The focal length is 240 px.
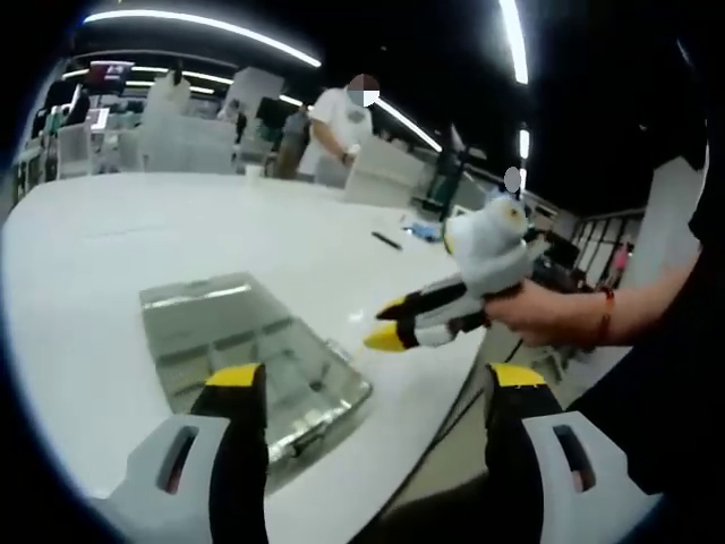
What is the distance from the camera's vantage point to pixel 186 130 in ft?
2.39

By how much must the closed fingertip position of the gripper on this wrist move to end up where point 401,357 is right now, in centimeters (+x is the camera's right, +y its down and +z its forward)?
(4.3, 8.1, 19.4)

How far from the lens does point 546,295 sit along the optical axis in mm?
178

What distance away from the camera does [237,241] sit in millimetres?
435

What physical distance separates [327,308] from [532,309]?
0.28 meters

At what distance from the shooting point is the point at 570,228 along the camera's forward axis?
4045 millimetres

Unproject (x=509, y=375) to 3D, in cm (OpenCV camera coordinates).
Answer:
(6.5, 5.3, 9.2)

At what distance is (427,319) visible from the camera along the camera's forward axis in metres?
0.22

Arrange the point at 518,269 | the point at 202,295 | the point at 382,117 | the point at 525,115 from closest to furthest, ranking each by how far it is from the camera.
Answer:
the point at 518,269 < the point at 202,295 < the point at 525,115 < the point at 382,117

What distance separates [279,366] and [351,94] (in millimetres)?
1787

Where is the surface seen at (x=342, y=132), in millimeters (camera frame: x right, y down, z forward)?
(-206, -904, 1470)

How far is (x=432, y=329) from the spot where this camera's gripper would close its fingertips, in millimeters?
105

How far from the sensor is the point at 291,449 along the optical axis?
11.9 centimetres

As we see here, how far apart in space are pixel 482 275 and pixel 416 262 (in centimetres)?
52.9

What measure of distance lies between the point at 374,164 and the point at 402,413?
3.942 feet

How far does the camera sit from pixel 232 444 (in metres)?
0.05

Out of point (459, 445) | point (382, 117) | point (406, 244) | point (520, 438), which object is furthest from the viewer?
point (382, 117)

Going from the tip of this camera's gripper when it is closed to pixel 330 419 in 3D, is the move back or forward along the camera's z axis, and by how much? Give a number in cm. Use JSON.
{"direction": "forward", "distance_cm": 3.0}

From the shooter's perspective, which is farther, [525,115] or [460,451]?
[525,115]

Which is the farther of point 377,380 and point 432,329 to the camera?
point 377,380

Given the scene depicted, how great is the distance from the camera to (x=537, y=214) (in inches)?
176.01

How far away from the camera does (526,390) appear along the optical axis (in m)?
0.08

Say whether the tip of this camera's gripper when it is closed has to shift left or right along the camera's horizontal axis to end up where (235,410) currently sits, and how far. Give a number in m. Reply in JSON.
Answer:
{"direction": "left", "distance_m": 0.047}

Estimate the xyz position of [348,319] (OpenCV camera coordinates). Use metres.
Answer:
(-0.037, 0.083, 0.357)

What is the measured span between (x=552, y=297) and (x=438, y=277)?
1.625 ft

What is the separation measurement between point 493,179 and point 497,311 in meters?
5.57
